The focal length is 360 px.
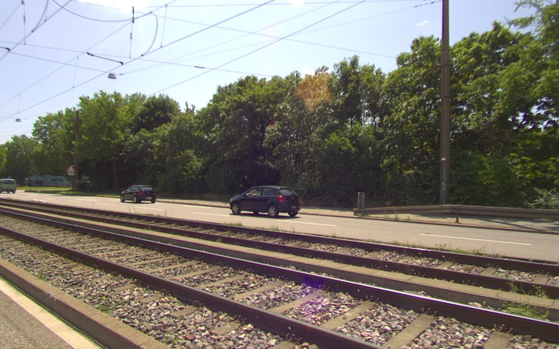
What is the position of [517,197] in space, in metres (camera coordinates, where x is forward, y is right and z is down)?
(17.26, 11.10, 1.04)

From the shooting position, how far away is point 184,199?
119 feet

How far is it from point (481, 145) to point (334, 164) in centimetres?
865

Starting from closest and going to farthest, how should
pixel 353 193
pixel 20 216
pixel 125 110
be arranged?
pixel 20 216, pixel 353 193, pixel 125 110

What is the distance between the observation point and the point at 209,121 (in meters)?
36.8

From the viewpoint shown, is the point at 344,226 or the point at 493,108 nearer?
the point at 344,226

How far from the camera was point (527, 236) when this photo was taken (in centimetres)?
1194

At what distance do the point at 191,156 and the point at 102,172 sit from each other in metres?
28.4

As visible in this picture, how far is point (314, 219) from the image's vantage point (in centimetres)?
1689

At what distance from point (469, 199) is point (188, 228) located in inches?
520

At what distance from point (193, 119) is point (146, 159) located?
1037 centimetres

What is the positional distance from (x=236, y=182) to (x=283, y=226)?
56.7 feet

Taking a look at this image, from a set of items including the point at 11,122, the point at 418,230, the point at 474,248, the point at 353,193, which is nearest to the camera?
the point at 474,248

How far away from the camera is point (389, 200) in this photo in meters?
21.7

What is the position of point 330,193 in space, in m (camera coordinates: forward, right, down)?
(23.34, 3.21, 1.19)

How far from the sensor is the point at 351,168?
21.9 meters

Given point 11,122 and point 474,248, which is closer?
point 474,248

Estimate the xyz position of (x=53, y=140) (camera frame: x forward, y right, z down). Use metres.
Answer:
(59.18, -37.31, -5.56)

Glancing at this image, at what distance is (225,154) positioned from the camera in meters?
34.8

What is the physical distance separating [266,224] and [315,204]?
7.85 feet

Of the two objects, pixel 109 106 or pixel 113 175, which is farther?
pixel 113 175

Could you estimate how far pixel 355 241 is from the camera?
10168 mm

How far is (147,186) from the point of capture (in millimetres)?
43525
